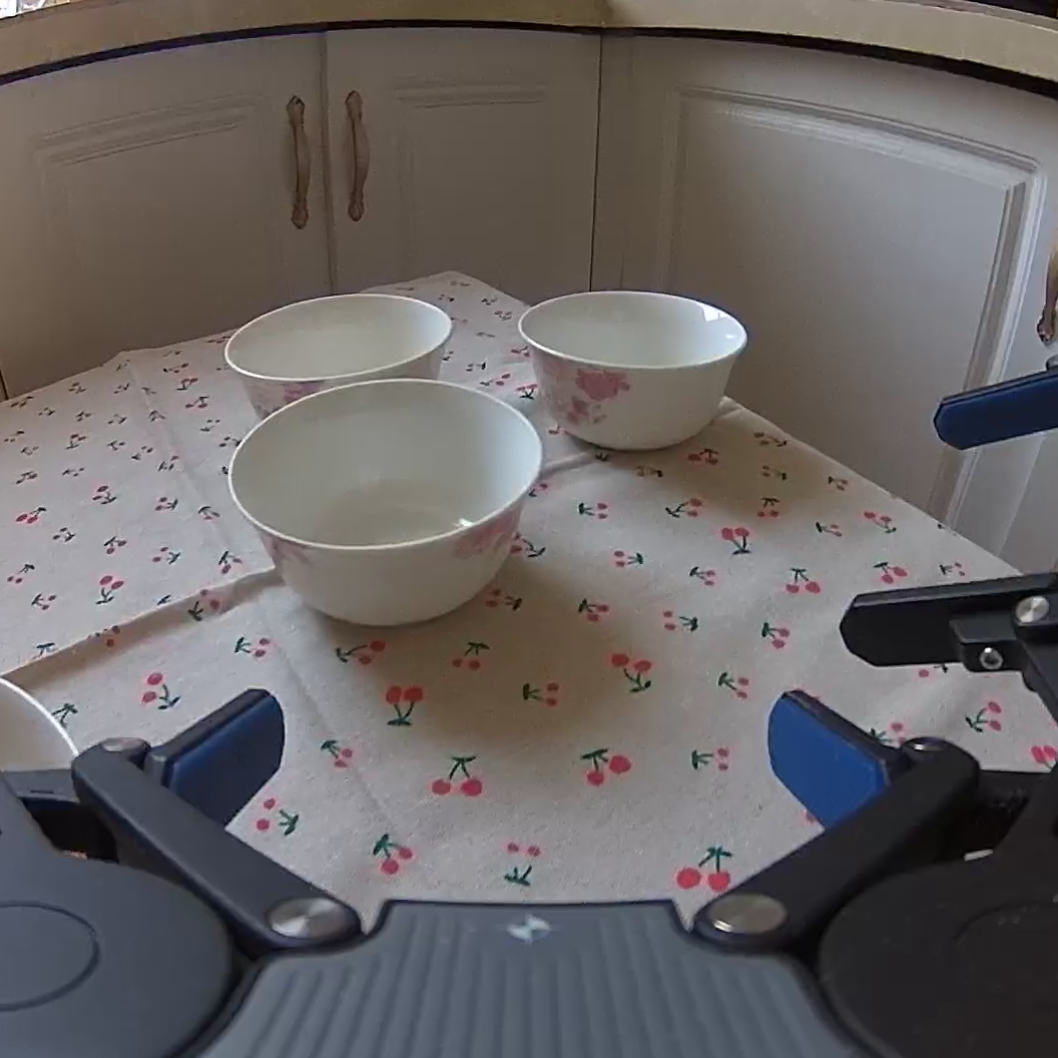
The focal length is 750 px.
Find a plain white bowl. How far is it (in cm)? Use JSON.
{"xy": [633, 370], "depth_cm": 30.6}
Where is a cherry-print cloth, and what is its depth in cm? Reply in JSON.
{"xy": [561, 740], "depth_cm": 21.8}
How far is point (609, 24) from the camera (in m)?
0.73
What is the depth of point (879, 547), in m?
0.29
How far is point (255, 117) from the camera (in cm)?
63.1
